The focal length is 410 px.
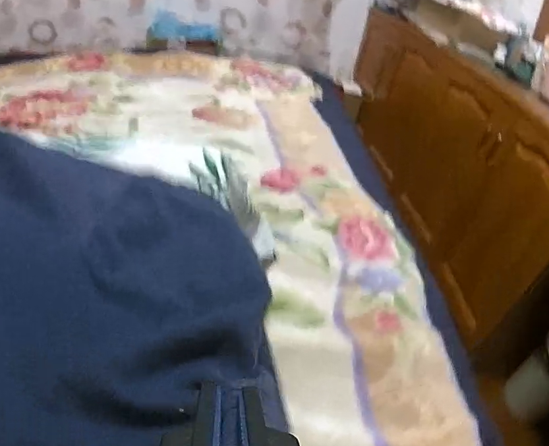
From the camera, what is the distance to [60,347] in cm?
14.6

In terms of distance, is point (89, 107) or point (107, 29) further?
point (107, 29)

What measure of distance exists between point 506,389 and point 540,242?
53.9 centimetres

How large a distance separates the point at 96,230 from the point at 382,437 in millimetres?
388

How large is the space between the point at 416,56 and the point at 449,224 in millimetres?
704

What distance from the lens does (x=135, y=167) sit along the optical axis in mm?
258

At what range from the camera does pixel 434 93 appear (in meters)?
1.371

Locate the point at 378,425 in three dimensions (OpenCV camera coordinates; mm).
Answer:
(127, 228, 421)

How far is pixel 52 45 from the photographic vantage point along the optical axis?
1659 millimetres

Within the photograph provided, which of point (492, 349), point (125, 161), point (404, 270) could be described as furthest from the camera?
point (492, 349)

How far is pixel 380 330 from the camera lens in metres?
0.536

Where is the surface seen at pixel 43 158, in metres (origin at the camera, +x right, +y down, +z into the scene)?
(-0.143, -0.046, 0.226)

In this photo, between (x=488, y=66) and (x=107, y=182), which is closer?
(x=107, y=182)

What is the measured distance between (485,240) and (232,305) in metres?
1.127

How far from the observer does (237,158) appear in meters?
0.819

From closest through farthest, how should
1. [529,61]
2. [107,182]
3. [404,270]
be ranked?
[107,182], [404,270], [529,61]

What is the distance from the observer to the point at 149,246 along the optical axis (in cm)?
19.8

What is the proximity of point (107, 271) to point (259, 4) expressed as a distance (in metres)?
1.890

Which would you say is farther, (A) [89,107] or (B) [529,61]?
(B) [529,61]

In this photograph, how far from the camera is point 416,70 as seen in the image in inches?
58.53

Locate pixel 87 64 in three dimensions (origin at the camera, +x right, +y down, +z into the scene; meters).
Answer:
(-0.561, -0.519, 1.114)

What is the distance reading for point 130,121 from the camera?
0.883 metres

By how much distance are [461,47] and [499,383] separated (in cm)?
115.1
